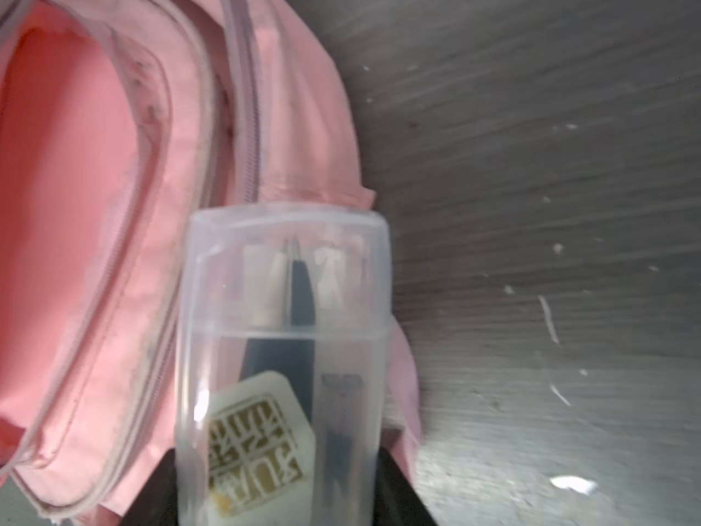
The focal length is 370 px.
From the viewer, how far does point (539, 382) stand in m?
0.157

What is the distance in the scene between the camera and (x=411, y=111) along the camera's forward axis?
0.169m

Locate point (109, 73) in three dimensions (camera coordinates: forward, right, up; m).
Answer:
(0.145, -0.107, 0.080)

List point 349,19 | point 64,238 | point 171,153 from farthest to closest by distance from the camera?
point 349,19, point 64,238, point 171,153

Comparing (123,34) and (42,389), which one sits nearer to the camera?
(123,34)

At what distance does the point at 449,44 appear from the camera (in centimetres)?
16.3

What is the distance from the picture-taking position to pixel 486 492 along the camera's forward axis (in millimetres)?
165

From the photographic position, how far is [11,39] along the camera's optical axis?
13.3 centimetres

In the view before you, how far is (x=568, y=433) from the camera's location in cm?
15.5

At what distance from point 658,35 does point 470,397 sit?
0.134 m

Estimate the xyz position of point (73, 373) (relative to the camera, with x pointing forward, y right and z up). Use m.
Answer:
(0.148, -0.126, -0.048)

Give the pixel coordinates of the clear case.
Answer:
(285,323)

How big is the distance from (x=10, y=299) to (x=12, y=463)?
7.6cm

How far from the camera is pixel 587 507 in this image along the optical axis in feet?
0.505

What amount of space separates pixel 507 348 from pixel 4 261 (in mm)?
243

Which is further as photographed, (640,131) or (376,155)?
(376,155)

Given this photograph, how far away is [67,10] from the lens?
0.137m

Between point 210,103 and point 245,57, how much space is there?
2.1 centimetres
